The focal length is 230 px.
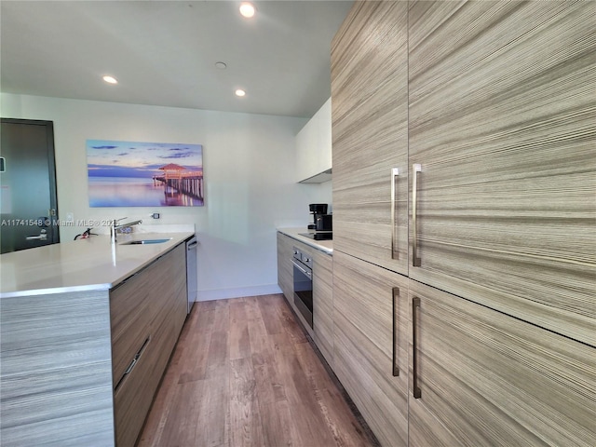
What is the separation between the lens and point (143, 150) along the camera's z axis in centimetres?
297

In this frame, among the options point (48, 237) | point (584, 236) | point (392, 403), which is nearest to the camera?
point (584, 236)

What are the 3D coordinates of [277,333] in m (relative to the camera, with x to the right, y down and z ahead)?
(-0.20, 1.07, 2.26)

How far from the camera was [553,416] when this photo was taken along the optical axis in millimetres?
486

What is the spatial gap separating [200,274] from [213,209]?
2.95 ft

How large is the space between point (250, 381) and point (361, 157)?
1639 millimetres

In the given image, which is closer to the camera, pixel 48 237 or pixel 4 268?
pixel 4 268

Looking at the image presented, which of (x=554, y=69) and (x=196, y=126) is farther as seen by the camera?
(x=196, y=126)

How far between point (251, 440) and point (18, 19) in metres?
3.16

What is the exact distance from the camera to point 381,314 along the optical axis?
1.04 m

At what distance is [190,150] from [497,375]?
3445mm

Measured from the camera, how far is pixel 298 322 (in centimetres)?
251

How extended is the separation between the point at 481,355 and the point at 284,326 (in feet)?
6.63

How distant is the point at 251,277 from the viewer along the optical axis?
3359mm

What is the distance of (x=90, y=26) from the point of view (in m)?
1.73

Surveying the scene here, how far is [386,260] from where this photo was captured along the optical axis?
3.29 ft

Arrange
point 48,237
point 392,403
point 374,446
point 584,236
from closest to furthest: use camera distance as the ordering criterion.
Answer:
point 584,236, point 392,403, point 374,446, point 48,237

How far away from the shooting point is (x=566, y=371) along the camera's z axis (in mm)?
464

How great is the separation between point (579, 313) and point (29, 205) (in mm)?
4409

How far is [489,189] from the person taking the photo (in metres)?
0.60

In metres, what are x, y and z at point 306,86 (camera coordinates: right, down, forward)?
(0.10, -1.50, 2.54)

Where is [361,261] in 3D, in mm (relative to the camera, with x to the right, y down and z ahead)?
(328, 194, 1199)

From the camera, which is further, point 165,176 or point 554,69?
point 165,176
